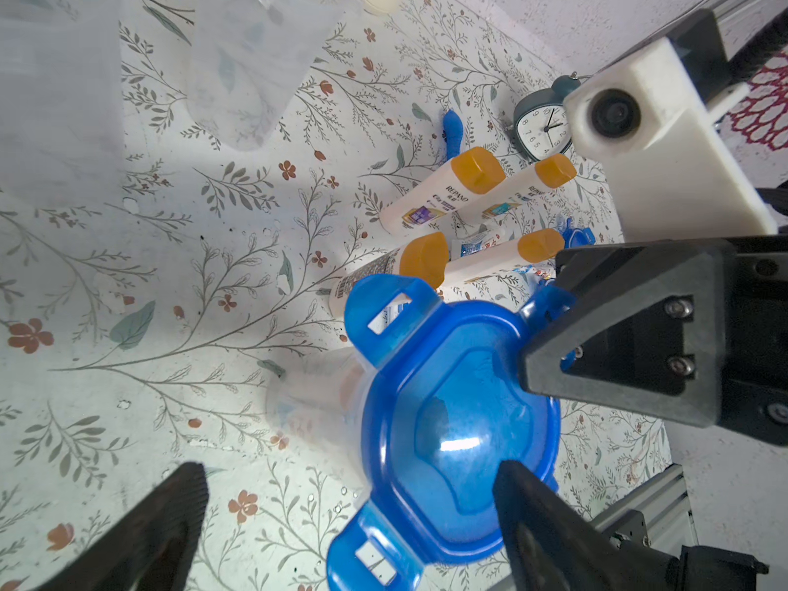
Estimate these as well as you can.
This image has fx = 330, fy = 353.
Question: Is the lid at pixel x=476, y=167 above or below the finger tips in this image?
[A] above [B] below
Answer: A

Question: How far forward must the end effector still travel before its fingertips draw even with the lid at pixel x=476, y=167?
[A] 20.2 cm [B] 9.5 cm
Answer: A

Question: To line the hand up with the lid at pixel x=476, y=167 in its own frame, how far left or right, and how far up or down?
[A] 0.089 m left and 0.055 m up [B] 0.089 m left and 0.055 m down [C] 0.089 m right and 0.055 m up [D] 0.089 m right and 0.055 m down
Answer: C

